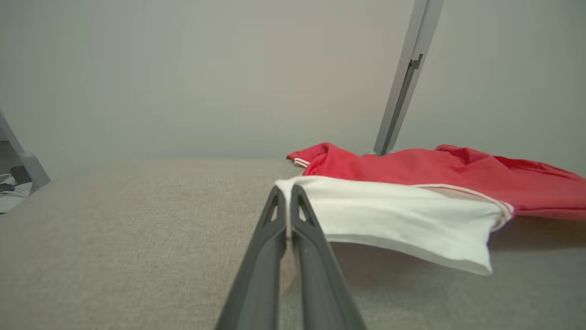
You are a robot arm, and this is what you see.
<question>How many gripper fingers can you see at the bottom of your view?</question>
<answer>There are two gripper fingers in view.</answer>
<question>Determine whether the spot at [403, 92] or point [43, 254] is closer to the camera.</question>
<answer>point [43, 254]</answer>
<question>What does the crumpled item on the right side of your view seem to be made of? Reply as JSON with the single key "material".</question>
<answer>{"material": "fabric"}</answer>
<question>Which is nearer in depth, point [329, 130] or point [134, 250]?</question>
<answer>point [134, 250]</answer>
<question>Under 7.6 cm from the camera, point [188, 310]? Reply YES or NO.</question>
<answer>NO</answer>
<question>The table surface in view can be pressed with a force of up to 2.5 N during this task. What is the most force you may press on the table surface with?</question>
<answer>Up to 2.5 N</answer>
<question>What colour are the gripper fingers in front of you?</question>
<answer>The gripper fingers are dark grey.</answer>
